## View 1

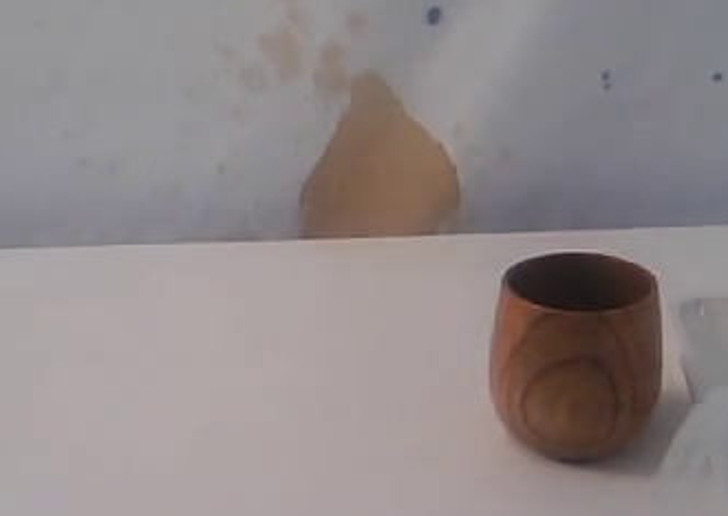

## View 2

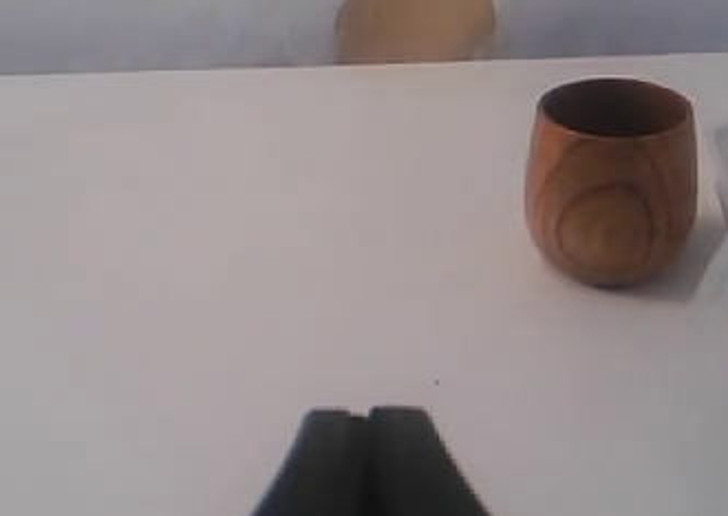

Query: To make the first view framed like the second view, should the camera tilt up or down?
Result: down
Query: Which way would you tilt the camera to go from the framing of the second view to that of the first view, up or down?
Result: up
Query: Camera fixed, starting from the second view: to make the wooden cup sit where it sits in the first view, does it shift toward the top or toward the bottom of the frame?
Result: toward the bottom
